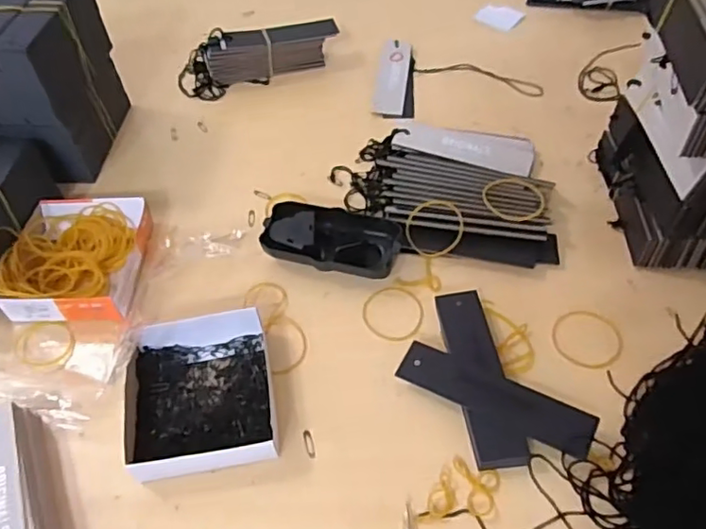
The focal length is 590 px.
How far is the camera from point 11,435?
1.176 feet

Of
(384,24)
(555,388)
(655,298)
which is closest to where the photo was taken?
(555,388)

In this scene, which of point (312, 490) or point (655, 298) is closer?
point (312, 490)

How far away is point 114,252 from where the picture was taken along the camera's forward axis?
48.5 centimetres

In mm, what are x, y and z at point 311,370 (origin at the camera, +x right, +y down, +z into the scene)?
(-31, 77, 424)

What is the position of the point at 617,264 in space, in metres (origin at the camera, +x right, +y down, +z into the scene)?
(0.206, 0.000, 0.475)

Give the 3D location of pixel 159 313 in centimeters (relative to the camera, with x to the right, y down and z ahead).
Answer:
(-15.1, 3.8, 44.7)

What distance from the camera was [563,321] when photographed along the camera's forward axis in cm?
44.3

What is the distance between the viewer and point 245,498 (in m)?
0.369

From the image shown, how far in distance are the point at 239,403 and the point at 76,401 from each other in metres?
0.121

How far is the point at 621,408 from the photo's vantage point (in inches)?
15.69

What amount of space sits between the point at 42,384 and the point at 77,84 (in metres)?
0.269

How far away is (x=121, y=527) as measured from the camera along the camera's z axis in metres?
0.358

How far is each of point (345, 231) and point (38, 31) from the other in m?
0.296

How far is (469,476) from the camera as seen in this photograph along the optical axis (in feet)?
1.228

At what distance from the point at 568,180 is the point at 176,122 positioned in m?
0.394

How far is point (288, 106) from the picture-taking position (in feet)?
2.055

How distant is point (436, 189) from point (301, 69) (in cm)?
25.8

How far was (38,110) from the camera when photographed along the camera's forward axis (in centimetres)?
47.6

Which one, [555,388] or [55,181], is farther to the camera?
[55,181]

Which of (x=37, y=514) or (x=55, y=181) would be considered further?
(x=55, y=181)

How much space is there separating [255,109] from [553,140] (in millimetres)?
303

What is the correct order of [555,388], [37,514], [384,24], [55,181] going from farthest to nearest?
[384,24] > [55,181] > [555,388] > [37,514]
